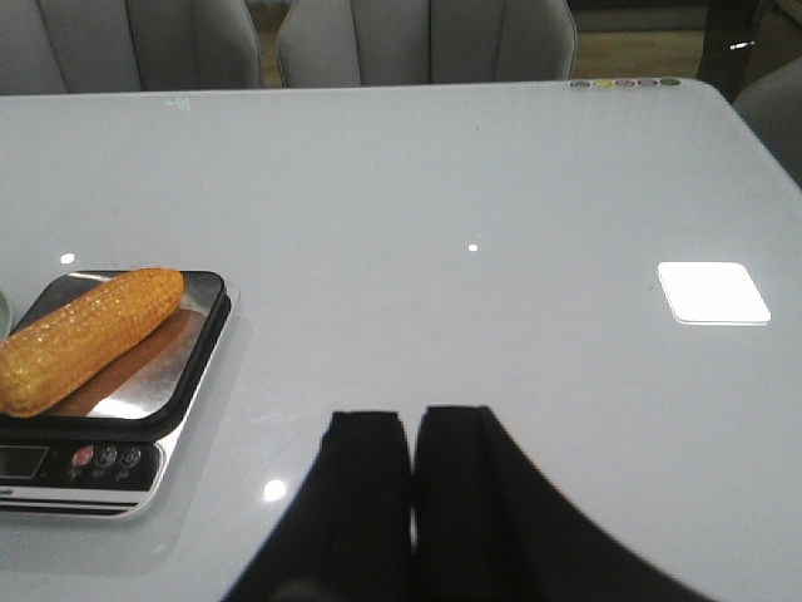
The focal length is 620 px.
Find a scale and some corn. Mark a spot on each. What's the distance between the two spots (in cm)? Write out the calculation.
Scale: at (93, 457), depth ≈ 36.3 cm
Corn: at (48, 358), depth ≈ 36.3 cm
Gap in the image plane ≈ 6.3 cm
Depth gap = 36.3 - 36.3 = 0.0 cm
Total distance = sqrt(gap in the image plane^2 + depth gap^2) = sqrt(6.3^2 + 0.0^2) = 6.3 cm
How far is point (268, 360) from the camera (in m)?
0.45
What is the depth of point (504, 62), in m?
1.03
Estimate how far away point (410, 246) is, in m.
0.55
